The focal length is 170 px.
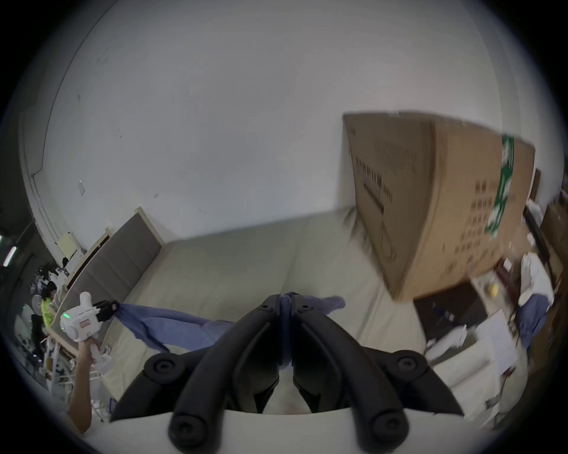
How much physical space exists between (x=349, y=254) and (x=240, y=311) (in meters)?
0.461

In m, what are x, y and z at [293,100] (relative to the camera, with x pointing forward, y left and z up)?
(0.628, -0.043, 0.578)

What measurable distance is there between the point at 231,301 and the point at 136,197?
117.6 centimetres

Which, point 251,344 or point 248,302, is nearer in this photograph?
point 251,344

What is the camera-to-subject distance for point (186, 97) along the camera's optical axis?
61.1 centimetres

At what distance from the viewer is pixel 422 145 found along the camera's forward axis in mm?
201

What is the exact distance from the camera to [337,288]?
0.515 m

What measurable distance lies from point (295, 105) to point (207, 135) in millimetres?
469

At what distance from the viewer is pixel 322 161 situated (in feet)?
2.603

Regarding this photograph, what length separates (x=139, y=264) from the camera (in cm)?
93.1

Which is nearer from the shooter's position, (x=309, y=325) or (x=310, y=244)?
(x=309, y=325)

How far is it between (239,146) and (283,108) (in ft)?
0.949

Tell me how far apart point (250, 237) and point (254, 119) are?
2.007ft

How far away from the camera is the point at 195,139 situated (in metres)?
0.754

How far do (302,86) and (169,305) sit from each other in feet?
3.887

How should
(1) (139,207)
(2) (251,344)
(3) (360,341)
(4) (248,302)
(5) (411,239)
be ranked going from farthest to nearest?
(1) (139,207) > (4) (248,302) > (3) (360,341) > (5) (411,239) > (2) (251,344)

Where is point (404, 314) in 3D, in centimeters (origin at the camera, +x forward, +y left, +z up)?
(36.1, -35.0, -25.4)

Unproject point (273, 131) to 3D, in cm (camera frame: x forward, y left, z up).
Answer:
(72.5, 4.9, 45.9)

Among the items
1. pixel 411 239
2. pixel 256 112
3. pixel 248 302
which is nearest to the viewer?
pixel 411 239

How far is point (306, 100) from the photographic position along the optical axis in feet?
2.038

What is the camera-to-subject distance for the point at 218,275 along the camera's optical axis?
719 mm

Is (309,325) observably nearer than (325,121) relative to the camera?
Yes

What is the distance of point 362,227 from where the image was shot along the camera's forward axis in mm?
730
